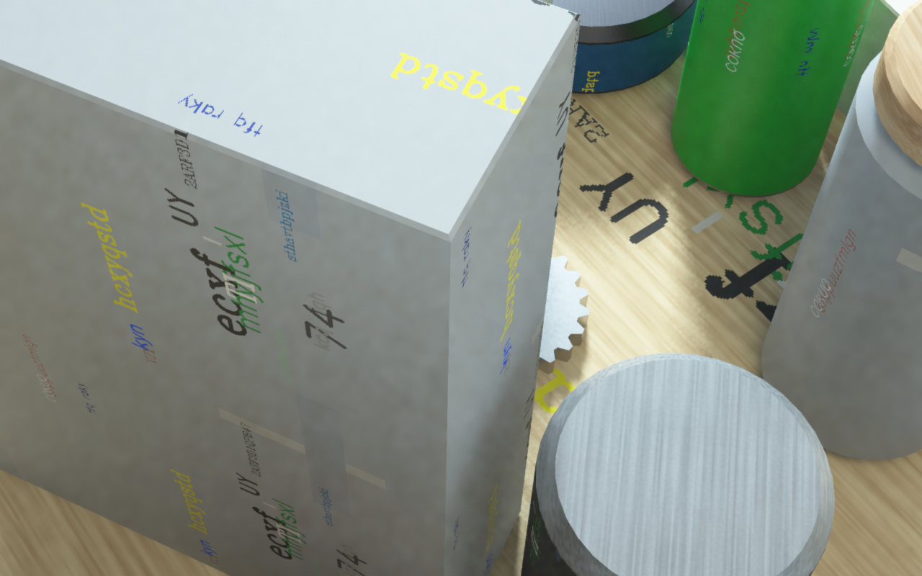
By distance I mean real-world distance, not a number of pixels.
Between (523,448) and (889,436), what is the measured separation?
11.7 cm

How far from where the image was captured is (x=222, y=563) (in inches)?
16.90

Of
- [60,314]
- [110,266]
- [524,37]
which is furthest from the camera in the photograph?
[60,314]

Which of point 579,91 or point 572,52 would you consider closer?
point 572,52

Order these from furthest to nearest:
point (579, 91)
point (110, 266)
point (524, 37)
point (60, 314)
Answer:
point (579, 91), point (60, 314), point (110, 266), point (524, 37)

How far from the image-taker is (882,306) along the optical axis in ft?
1.28

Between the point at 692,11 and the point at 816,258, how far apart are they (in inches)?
6.11

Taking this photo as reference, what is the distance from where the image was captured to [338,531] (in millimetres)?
367

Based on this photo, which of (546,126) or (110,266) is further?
(110,266)

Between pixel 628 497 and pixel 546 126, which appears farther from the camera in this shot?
pixel 628 497

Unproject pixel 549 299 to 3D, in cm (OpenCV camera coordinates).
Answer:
(2.9, 0.4, 48.2)

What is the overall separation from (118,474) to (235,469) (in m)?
0.06

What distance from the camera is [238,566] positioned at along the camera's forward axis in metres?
0.42

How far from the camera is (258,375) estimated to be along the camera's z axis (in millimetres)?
314

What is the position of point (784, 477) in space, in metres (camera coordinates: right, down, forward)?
(0.071, 0.041, 0.322)

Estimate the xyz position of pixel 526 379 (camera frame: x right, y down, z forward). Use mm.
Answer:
(16, 23, 365)

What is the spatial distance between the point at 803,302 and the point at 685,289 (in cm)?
7.6

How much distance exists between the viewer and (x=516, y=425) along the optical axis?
1.235 ft

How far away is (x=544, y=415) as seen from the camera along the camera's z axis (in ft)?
1.53

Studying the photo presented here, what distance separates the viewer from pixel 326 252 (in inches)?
10.24

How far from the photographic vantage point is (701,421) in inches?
12.95

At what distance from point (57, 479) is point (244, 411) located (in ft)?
0.42
